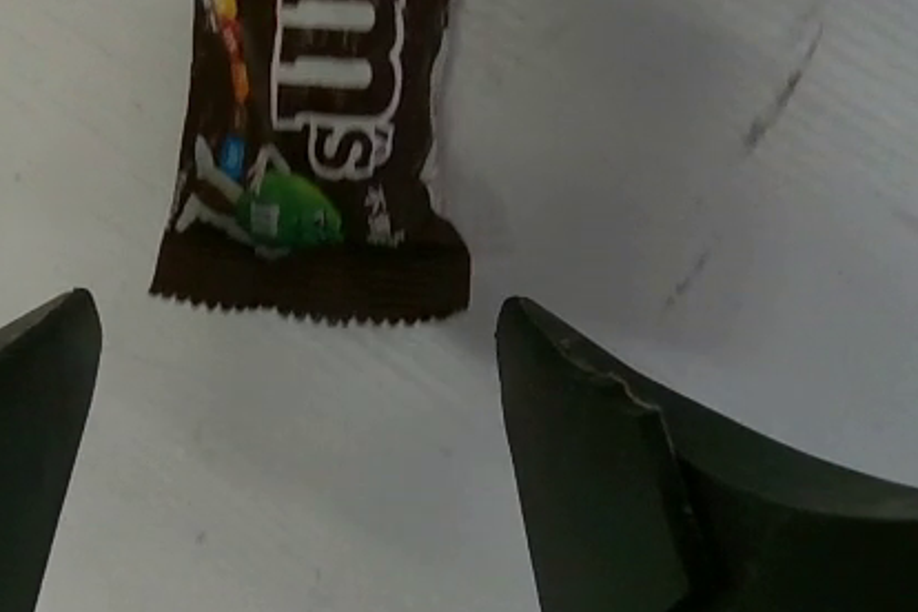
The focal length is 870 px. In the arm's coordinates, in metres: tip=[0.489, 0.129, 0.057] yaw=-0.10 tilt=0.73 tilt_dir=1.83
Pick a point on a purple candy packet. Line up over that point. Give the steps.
Purple candy packet: pixel (329, 7)
Going straight down, the gripper lands at: (321, 291)
Offset right in the picture ≈ 0.004 m
Offset up in the picture ≈ 0.051 m
Picture right, in the arm's axes = (cos(yaw), sin(yaw)) = (cos(-0.10), sin(-0.10)) = (0.995, -0.100)
Picture up, in the arm's axes = (-sin(yaw), cos(yaw)) = (0.100, 0.995)
Move = offset right * picture right + offset up * picture up = 0.004 * (0.995, -0.100) + 0.051 * (0.100, 0.995) = (0.009, 0.050) m
Target = tip + move = (0.489, 0.129) + (0.009, 0.050) = (0.498, 0.179) m
Distance to move = sqrt(0.009^2 + 0.050^2) = 0.051 m
Already lined up (within 0.02 m)? 0.051 >= 0.02, so no
